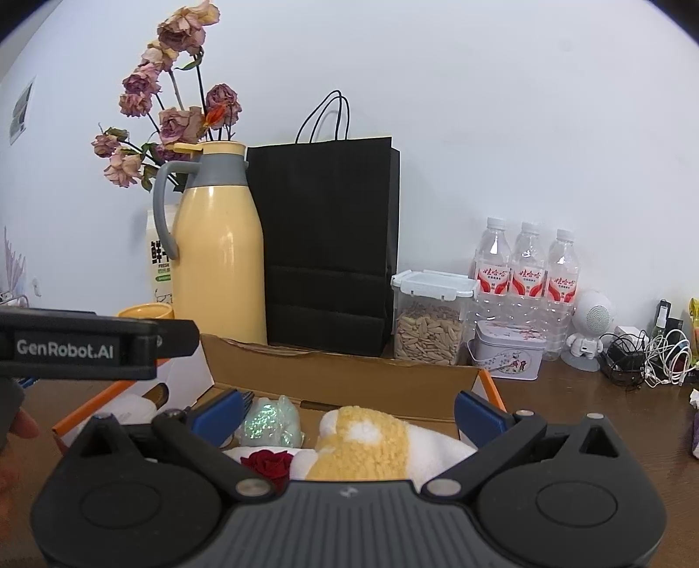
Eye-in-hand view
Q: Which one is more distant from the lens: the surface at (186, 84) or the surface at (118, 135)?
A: surface at (186, 84)
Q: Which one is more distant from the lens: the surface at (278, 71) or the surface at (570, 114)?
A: surface at (278, 71)
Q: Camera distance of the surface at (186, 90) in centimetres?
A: 56.6
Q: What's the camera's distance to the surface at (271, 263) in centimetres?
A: 51.9
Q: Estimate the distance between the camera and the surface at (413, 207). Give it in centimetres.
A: 53.6
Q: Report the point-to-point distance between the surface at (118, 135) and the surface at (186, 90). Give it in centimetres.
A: 22.2
